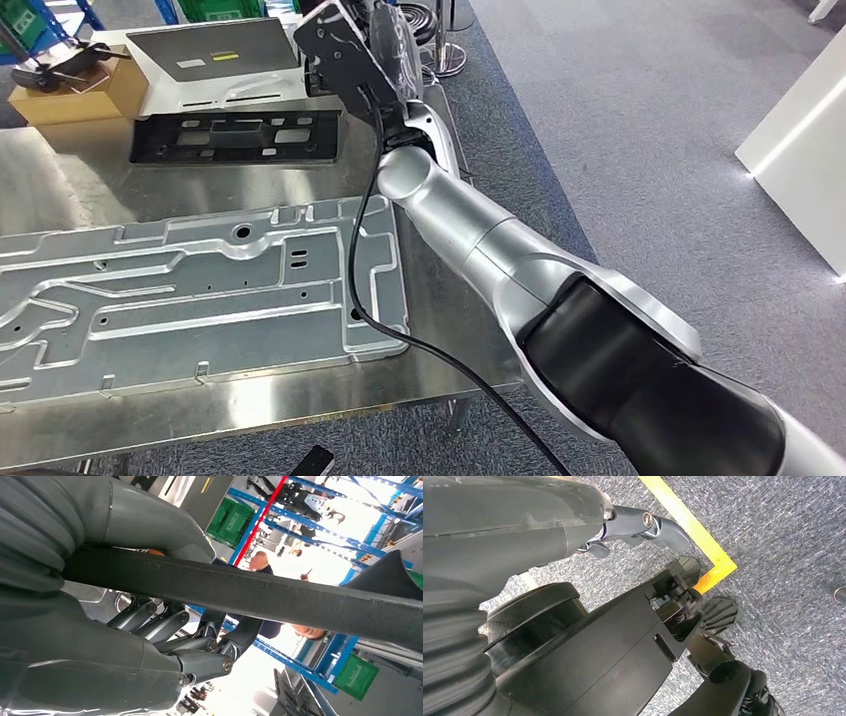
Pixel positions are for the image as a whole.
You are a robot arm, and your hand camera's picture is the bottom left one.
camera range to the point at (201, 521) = 25.4in
